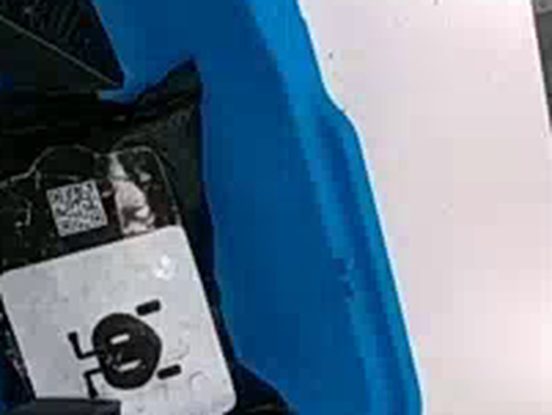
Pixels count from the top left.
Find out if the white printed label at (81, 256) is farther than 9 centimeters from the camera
yes
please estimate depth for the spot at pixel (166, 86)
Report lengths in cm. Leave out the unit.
19.9
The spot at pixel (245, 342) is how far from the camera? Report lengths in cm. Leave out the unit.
24.2
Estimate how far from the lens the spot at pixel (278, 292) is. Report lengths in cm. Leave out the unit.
21.3
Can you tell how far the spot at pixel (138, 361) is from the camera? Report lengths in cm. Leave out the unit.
18.5
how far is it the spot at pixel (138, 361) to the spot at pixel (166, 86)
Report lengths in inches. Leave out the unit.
3.5
